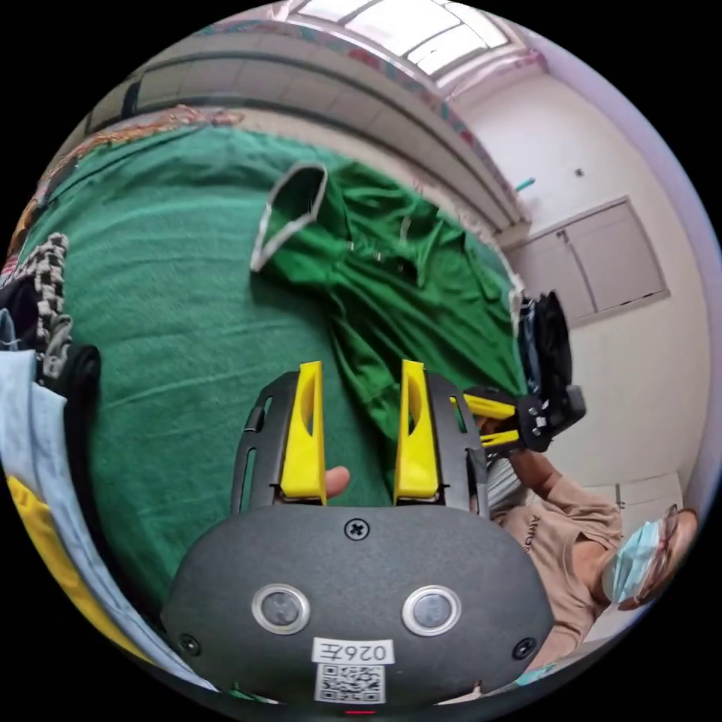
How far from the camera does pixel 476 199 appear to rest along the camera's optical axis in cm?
145.0

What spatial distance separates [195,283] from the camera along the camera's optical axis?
182 mm

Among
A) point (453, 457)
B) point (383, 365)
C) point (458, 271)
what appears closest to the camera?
point (453, 457)

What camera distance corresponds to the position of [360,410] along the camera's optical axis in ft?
0.893

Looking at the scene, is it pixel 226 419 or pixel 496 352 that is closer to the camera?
pixel 226 419

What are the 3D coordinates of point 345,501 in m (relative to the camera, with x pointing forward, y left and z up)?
(0.229, 0.022, -0.164)

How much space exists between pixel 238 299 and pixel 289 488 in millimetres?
221

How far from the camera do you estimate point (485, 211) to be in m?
1.651

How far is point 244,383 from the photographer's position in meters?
0.199

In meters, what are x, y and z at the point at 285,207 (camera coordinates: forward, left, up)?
(0.245, 0.113, 0.233)

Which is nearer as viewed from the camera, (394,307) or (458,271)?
(394,307)

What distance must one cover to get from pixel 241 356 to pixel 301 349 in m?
0.070

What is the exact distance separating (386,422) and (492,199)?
2.416m

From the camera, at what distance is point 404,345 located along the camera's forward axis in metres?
0.331

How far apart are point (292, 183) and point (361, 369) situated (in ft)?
0.956

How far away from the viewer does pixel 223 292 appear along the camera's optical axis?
20.0 cm

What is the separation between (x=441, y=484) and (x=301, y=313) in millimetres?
240

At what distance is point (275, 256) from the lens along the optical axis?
222mm

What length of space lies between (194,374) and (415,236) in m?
0.515

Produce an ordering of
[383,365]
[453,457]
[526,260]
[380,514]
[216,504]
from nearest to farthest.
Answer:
[380,514] < [453,457] < [216,504] < [383,365] < [526,260]

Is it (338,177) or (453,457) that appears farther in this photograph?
(338,177)

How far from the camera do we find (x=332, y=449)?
237mm

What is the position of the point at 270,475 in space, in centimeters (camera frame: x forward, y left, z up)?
(6.5, 3.3, -3.8)
